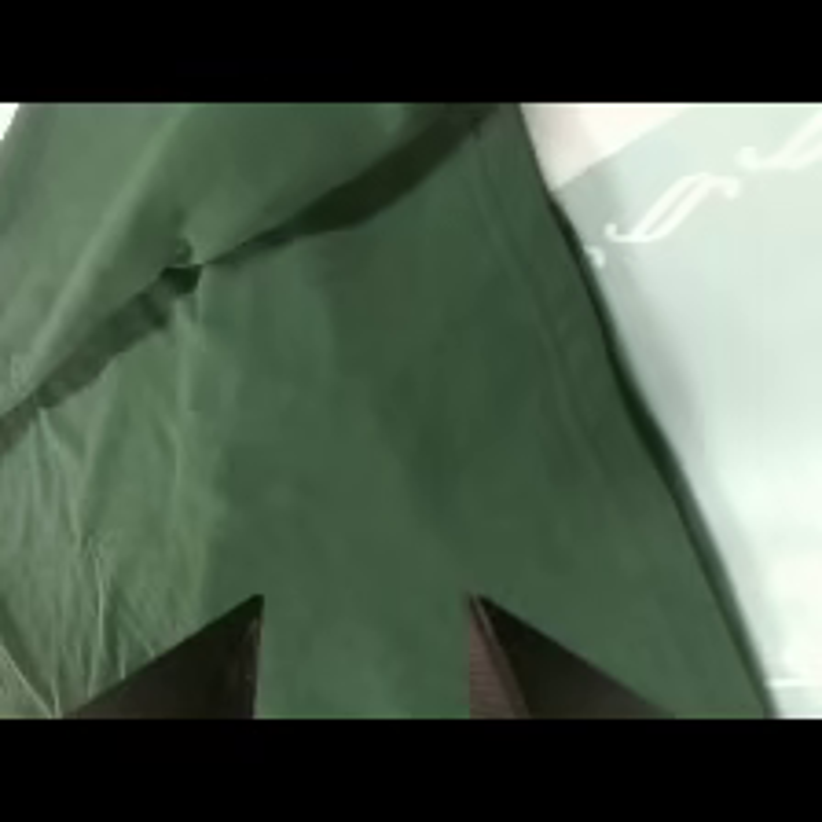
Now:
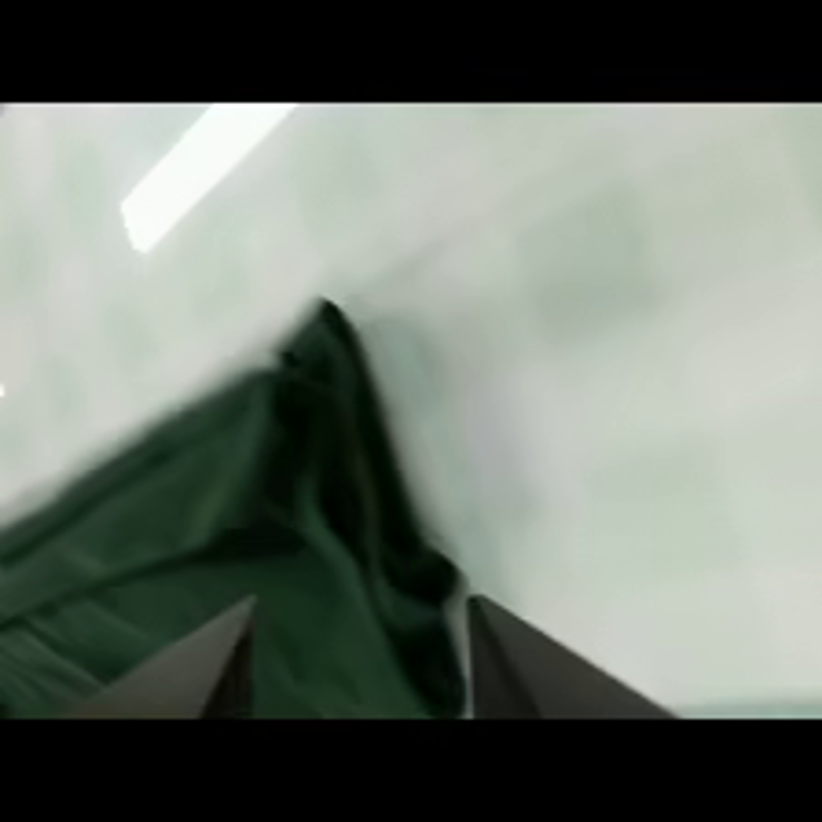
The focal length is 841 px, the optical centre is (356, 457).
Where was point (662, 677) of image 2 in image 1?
out of view
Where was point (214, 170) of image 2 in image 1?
out of view
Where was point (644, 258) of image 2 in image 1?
out of view
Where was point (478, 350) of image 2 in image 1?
out of view
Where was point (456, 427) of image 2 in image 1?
out of view
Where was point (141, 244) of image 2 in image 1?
out of view
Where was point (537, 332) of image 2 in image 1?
out of view
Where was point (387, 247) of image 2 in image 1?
out of view
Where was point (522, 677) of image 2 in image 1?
on the gripper
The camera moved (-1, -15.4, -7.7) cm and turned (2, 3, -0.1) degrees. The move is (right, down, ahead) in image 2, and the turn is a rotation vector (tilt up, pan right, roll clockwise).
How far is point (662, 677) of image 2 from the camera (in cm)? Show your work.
Match in image 1: out of view, so can't triangulate
Depth ≈ 25.2 cm
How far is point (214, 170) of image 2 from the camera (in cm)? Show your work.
Match in image 1: out of view, so can't triangulate
Depth ≈ 33.7 cm
